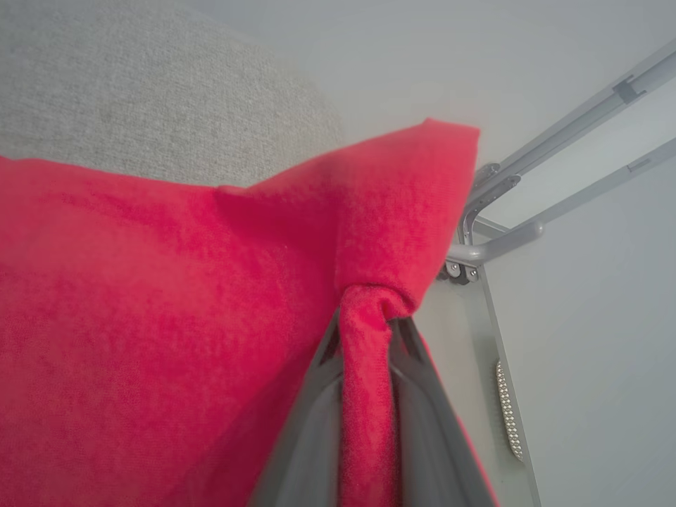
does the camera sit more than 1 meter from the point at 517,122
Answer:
No.
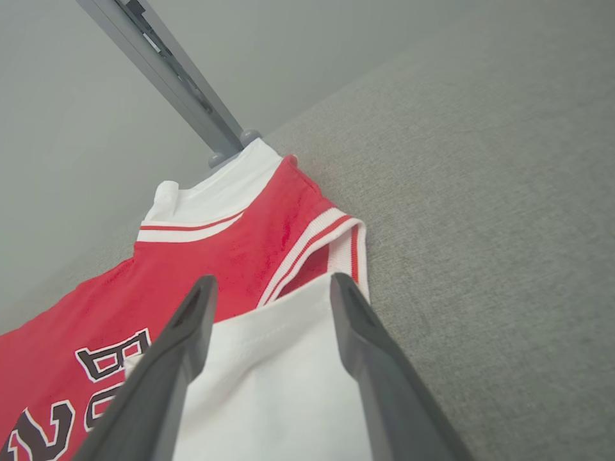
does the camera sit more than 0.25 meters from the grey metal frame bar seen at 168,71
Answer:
Yes.
